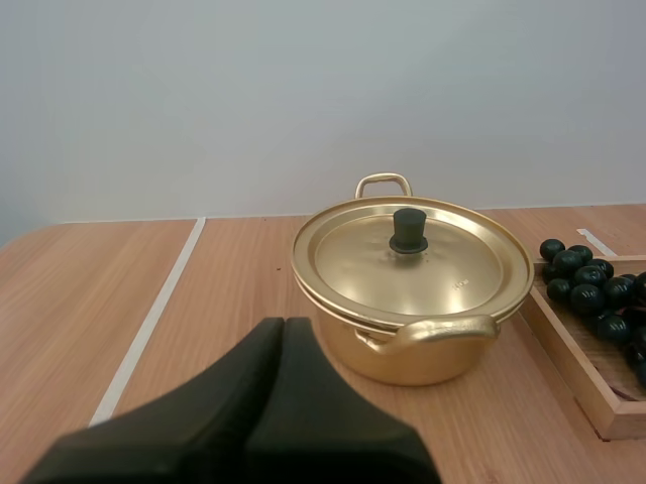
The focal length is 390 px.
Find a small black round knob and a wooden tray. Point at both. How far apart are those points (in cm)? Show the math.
Small black round knob: at (409, 241), depth ≈ 27.6 cm
Wooden tray: at (590, 365), depth ≈ 25.3 cm
Difference in the image plane ≈ 14.0 cm
Depth difference = 27.6 - 25.3 = 2.3 cm
Straight-line distance = √(difference in the image plane² + depth difference²) = √(14.0² + 2.3²) = 14.2 cm
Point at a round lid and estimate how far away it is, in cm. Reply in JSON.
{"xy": [389, 261], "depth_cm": 27.0}
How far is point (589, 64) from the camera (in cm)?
41.5
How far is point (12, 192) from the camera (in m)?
0.475
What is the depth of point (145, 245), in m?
0.447
